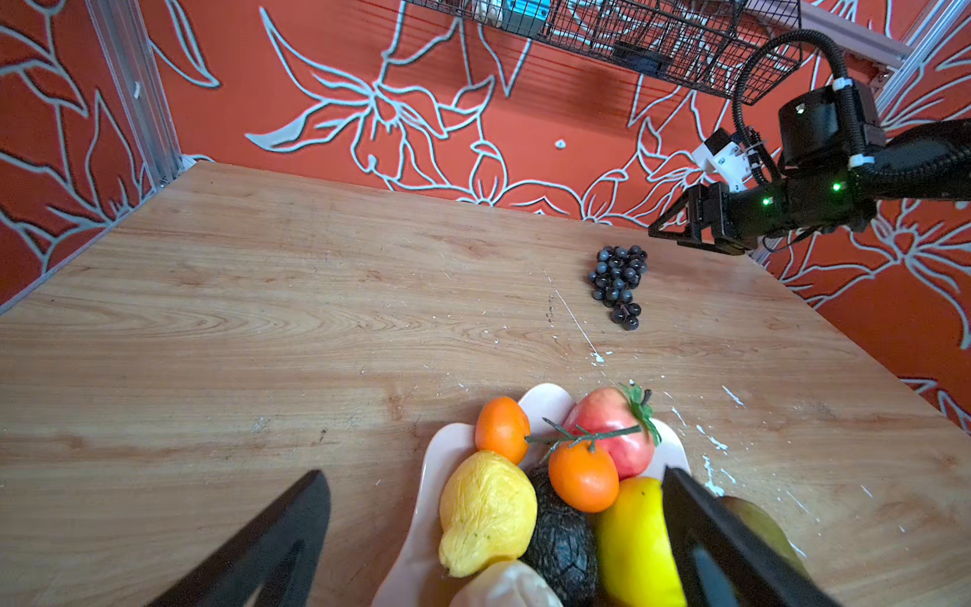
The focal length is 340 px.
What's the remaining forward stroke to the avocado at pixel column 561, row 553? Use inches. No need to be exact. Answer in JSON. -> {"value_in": 2}
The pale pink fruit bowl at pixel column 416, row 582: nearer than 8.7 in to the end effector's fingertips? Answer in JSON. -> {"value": true}
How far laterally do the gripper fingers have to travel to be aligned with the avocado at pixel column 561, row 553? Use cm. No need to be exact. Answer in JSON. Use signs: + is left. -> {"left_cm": -4}
